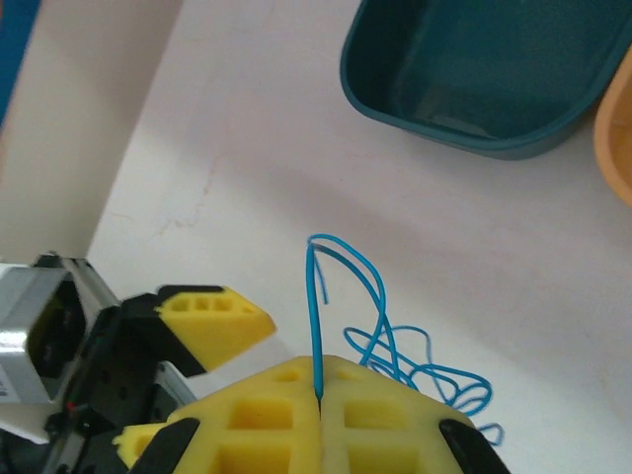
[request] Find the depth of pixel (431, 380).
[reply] 27.6 cm
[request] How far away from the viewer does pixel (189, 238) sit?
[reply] 45.0 cm
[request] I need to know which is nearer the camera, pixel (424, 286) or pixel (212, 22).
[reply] Pixel (424, 286)
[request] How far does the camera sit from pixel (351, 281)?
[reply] 32.2 cm
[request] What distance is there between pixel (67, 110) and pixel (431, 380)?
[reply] 57.3 cm
